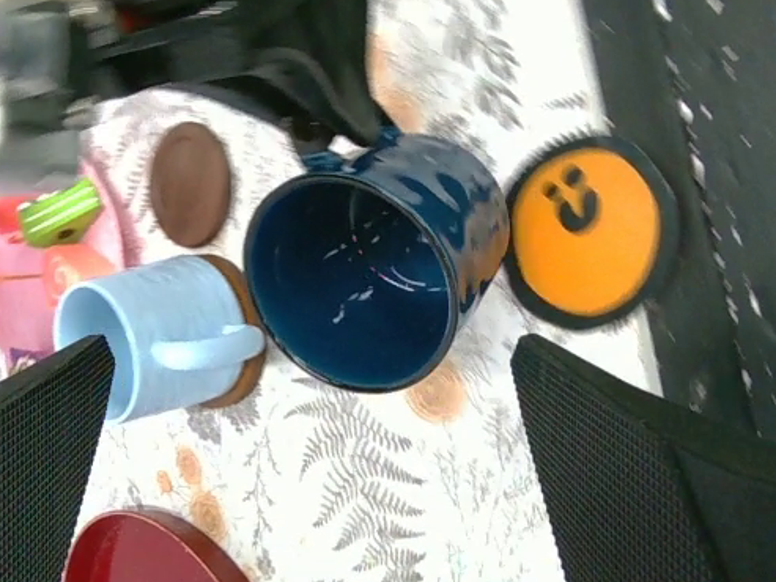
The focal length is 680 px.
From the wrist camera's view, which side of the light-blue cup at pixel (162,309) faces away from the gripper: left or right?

Left.

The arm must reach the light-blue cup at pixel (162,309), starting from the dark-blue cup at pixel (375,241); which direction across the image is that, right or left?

Left.

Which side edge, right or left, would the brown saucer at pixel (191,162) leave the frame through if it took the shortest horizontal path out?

Left.

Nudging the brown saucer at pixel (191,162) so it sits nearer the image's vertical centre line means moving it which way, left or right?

Right.

